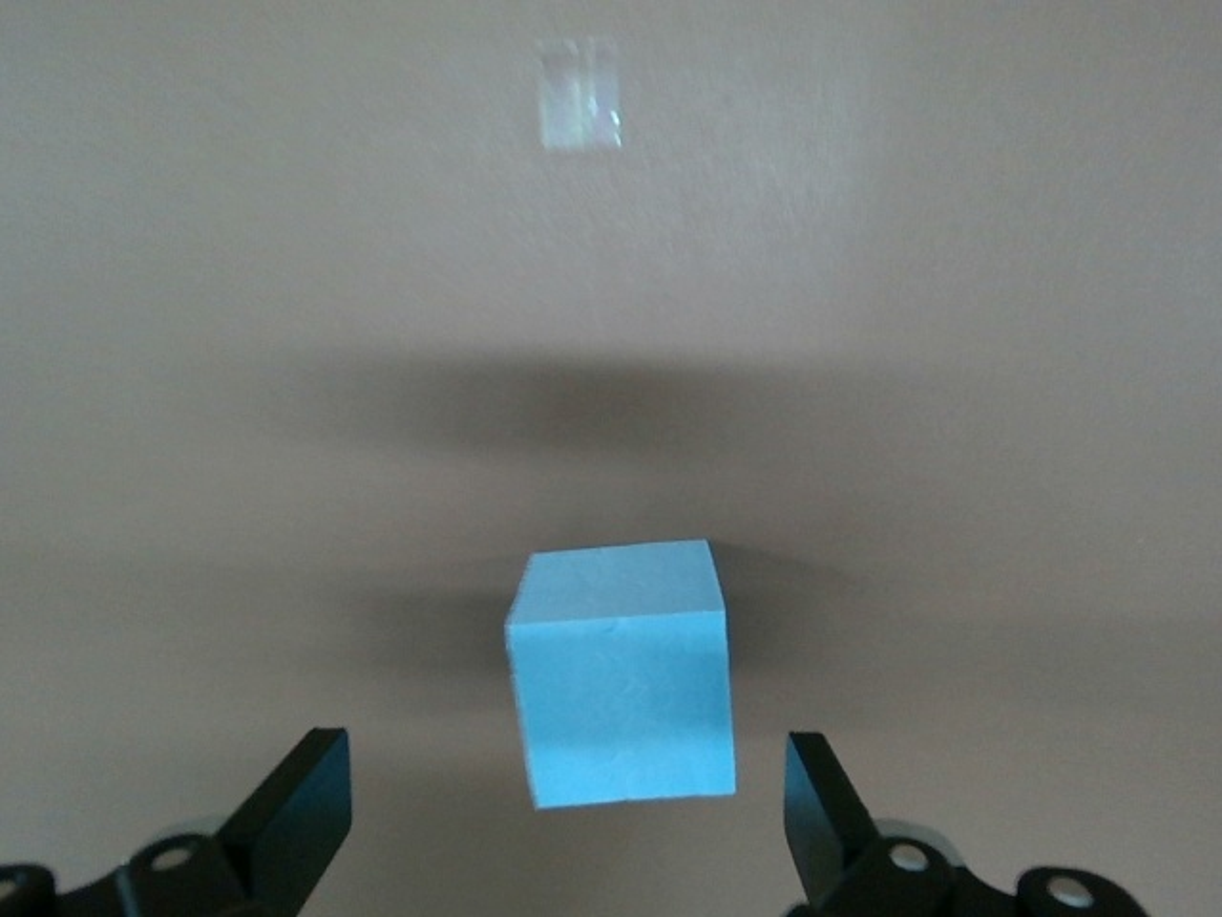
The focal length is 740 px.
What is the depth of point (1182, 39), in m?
0.207
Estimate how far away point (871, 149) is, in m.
0.216
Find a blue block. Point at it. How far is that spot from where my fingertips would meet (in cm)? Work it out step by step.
Where the fingertips would meet: at (570, 746), depth ~ 16.4 cm
Blue block: at (613, 629), depth ~ 19.0 cm
Forward = object depth - fingertip depth = 19.0 - 16.4 = 2.6 cm
Right of the fingertips ~ 1.0 cm
Down from the fingertips ~ -2.1 cm
Distance = sqrt(forward**2 + right**2 + down**2) = sqrt(2.6**2 + 1.0**2 + (-2.1)**2) = 3.5 cm
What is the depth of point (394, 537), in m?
0.256
